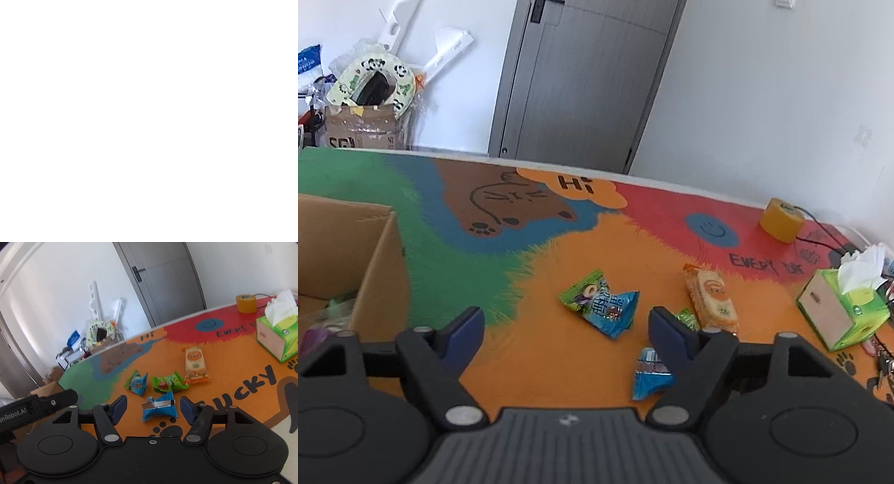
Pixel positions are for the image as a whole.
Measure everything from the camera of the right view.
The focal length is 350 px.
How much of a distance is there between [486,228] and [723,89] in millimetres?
1325

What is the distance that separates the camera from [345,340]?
0.254ft

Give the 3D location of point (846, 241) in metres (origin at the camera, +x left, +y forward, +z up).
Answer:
(-0.621, 0.708, -0.008)

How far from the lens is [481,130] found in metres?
1.787

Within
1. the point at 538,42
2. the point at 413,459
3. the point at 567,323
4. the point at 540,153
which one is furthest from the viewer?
the point at 540,153

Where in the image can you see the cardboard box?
(378, 244)

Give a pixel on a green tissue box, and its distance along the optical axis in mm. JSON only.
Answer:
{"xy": [844, 310], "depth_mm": 344}

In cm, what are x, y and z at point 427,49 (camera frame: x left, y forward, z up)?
(82.6, 142.5, 96.3)

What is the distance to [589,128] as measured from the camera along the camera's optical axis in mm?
1950

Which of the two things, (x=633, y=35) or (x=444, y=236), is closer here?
(x=444, y=236)

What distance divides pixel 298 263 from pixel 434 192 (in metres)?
0.219

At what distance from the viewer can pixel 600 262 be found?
37.9 cm

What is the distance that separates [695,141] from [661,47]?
0.662 meters

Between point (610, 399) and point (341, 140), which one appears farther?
point (341, 140)

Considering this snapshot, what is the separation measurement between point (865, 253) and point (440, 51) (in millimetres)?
1769

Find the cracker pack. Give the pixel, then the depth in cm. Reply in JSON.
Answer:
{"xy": [711, 296], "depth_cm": 34.5}

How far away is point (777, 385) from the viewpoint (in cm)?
6.7

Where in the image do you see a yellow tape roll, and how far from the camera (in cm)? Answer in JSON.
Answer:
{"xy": [782, 220], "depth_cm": 56.2}

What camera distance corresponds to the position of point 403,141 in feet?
4.966

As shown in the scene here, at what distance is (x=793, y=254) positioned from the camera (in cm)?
54.8

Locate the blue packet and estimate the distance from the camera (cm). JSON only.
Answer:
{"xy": [649, 376], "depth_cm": 25.3}

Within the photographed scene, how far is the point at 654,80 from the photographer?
1.857 m

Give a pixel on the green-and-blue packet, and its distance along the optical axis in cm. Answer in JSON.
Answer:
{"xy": [602, 306], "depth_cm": 29.8}
